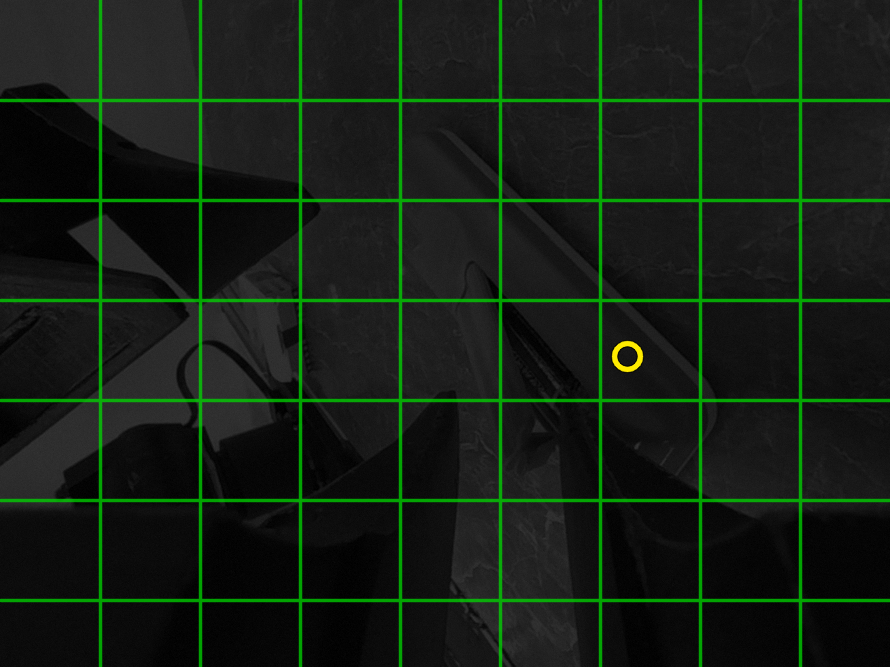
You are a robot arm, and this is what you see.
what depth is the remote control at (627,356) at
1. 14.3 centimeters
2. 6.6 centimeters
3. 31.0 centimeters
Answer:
1
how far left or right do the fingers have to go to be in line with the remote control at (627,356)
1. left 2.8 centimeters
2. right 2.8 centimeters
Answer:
2
